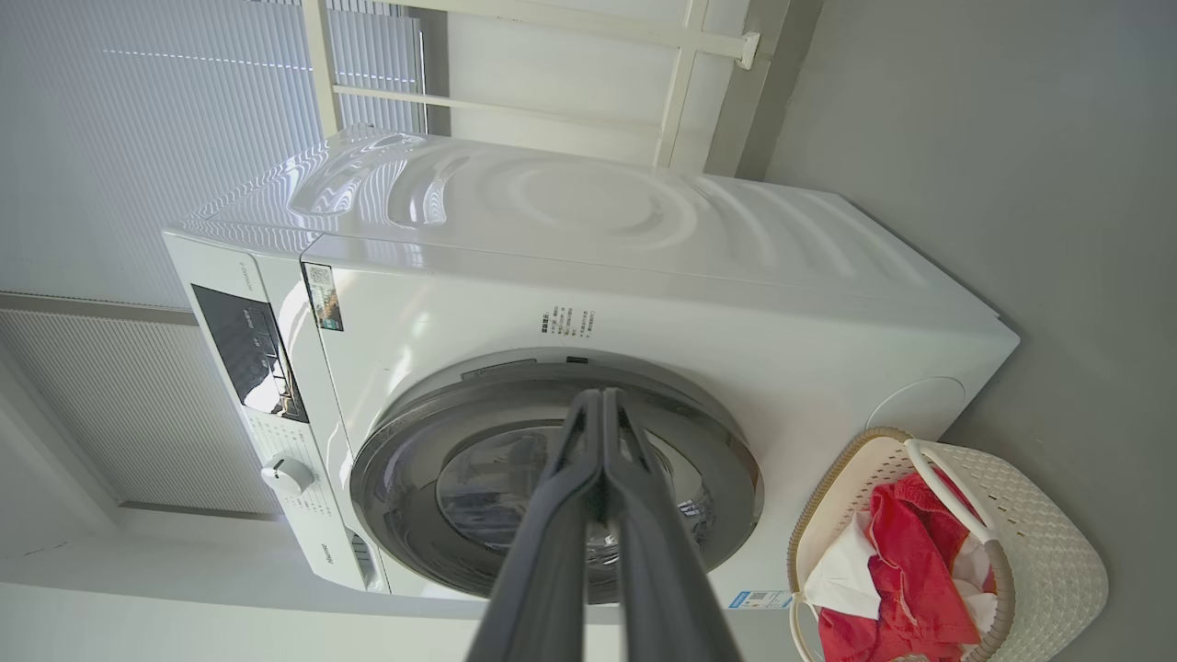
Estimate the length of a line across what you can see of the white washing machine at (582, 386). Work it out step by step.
Physical span ≈ 78.9 cm
Edge pixels: (208, 340), (944, 431)
Apparent span = √((944 − 208)² + (431 − 340)²) = 742 px
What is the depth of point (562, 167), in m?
0.653
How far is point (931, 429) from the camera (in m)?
0.507
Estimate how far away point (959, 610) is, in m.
0.415
